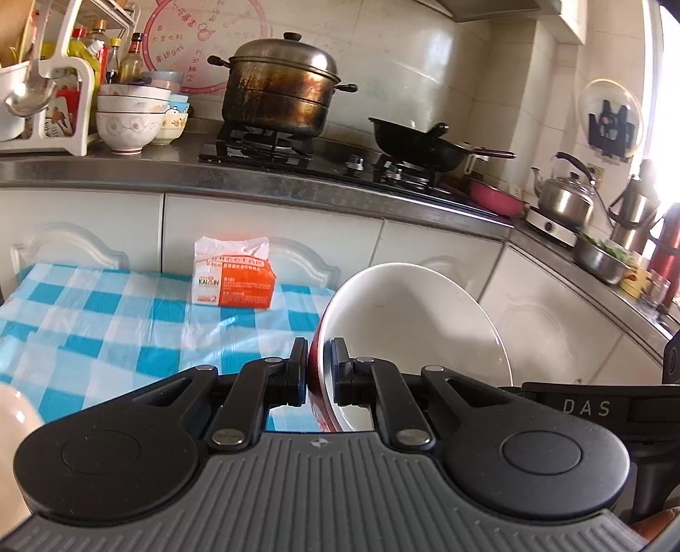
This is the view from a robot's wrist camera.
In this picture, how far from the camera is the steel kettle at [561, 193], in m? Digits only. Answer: 0.768
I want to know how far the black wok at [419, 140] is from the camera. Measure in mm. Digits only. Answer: 716
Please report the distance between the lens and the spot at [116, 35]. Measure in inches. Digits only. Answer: 19.5
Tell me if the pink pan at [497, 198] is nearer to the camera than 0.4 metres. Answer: no
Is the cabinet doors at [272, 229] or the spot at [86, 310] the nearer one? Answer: spot at [86, 310]
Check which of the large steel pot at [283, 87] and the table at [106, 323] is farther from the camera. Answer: large steel pot
